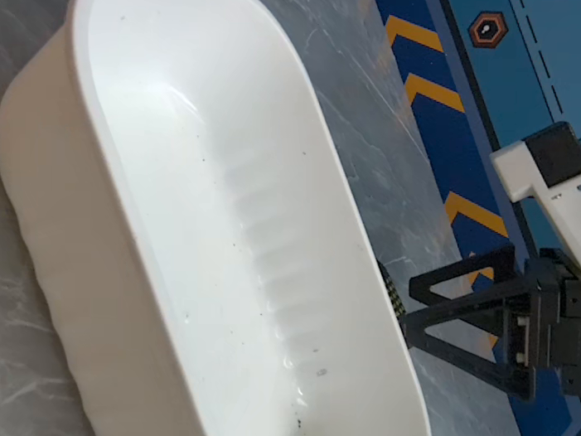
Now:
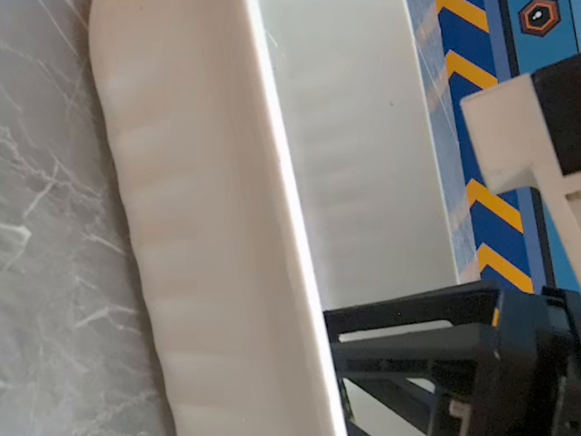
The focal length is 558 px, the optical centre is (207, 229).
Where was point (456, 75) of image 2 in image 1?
[419, 96]
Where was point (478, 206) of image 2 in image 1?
[461, 218]
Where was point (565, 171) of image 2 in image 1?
moved
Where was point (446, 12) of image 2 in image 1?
[400, 40]
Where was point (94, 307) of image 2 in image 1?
[21, 383]
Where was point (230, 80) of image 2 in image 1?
[94, 180]
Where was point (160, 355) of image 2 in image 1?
[90, 417]
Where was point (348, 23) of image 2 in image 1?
[254, 88]
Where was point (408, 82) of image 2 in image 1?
[314, 132]
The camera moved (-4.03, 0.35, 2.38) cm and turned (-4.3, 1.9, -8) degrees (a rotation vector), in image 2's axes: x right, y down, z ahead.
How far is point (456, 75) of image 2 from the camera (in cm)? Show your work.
In image 1: (419, 96)
Lens distortion: small, but non-square pixels can throw off triangulation
Estimated depth: about 75.6 cm
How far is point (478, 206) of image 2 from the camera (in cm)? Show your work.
In image 1: (461, 218)
Lens distortion: small
Without the rotation = (461, 218) rotated by (4.3, -1.9, 8) degrees = (441, 210)
Parallax in x = 441 - 478 = -37 px
Pixels from centre = 441 - 207 = 234 px
Depth = (focal length * move right - pixels from centre * move ahead) / parallax = (558 * (-4.03) - 234 * 2.38) / (-37) = (-2248.74 - 556.92) / (-37) = -2805.66 / (-37) = 75.8 cm
